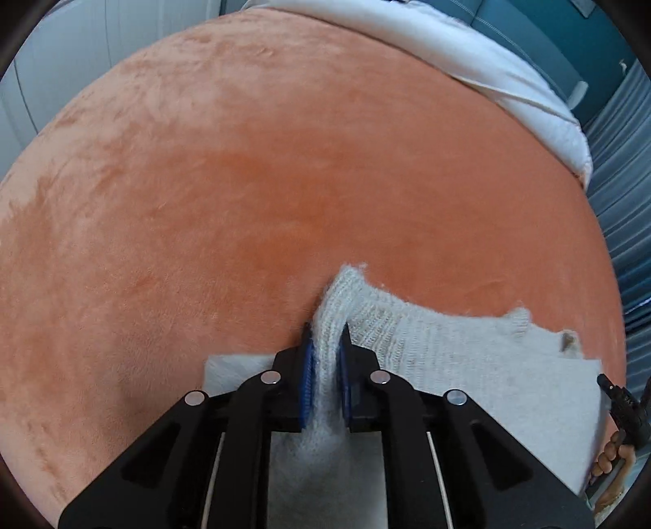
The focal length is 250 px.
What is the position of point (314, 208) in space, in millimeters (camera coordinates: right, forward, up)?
(-7, 163, 37)

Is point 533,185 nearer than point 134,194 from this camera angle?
No

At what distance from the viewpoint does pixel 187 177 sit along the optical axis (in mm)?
144

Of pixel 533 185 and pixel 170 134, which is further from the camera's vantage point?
pixel 533 185

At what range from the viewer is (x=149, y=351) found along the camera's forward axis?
10.1 centimetres

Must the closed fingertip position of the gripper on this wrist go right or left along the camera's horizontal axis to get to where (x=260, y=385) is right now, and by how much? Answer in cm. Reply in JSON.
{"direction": "left", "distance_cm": 2.1}

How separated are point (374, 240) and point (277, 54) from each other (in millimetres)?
312

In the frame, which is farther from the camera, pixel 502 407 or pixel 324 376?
pixel 502 407

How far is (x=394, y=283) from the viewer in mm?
159

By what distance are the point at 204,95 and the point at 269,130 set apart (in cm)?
9.0

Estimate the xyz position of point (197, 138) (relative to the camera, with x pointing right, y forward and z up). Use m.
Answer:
(-0.100, 0.159, 0.099)

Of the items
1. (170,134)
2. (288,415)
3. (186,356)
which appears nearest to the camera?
(288,415)

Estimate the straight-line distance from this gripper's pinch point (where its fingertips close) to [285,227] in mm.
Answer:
67

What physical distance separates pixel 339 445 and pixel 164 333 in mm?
103

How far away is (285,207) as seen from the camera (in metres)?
0.157

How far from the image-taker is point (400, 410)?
0.061 meters

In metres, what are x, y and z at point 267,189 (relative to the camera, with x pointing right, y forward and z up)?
(-0.039, 0.159, 0.051)

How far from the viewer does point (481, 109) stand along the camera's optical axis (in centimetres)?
43.4

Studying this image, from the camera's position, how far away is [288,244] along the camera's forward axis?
148mm

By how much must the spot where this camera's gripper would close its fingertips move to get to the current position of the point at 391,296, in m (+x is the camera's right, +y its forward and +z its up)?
(0.038, 0.012, 0.017)

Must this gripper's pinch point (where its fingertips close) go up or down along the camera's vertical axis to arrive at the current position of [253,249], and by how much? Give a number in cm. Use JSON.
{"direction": "up", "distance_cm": 4.4}

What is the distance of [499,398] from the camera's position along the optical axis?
135 millimetres

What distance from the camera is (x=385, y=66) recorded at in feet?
1.116

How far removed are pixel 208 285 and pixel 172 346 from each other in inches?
1.53

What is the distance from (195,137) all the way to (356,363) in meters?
0.191

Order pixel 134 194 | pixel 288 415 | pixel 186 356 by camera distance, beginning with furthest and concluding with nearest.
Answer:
pixel 134 194 → pixel 186 356 → pixel 288 415

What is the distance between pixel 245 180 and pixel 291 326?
100 mm
